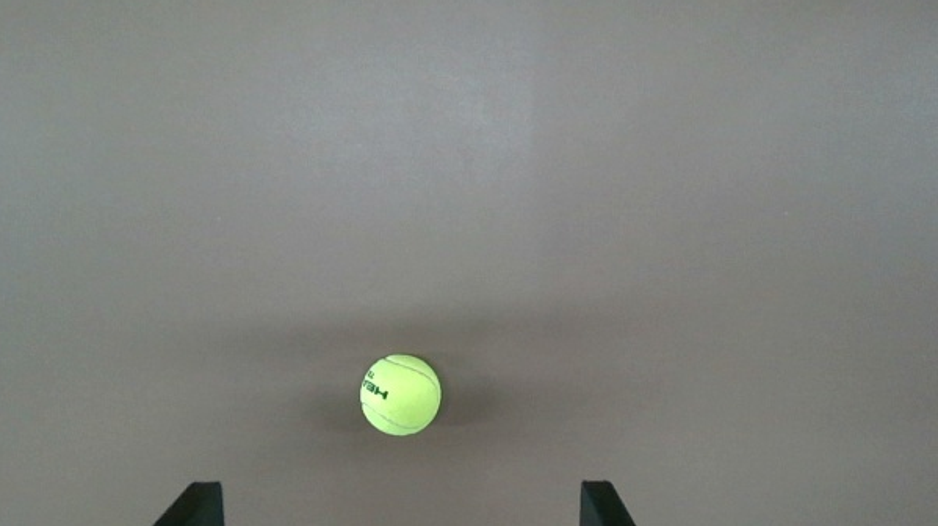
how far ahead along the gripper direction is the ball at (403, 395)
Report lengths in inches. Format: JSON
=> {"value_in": 12}
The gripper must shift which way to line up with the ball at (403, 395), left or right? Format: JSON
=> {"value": "left"}
